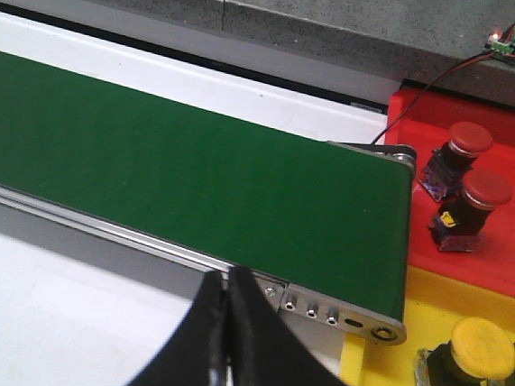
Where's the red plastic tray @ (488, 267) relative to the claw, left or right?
right
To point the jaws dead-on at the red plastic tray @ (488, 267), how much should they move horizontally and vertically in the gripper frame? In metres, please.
0.234m right / 0.143m down
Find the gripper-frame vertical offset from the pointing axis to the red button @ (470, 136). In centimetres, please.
3.3cm down
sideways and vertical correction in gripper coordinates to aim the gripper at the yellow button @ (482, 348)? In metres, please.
0.154m right / 0.120m down
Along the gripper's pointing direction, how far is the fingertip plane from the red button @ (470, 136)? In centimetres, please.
approx. 30.0cm
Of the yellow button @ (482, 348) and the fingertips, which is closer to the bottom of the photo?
the yellow button @ (482, 348)
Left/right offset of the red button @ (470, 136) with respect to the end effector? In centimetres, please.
21.9cm right
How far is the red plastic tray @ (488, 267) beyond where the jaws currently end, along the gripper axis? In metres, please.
approx. 0.257m
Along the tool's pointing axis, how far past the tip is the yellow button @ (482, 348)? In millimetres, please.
approx. 124mm
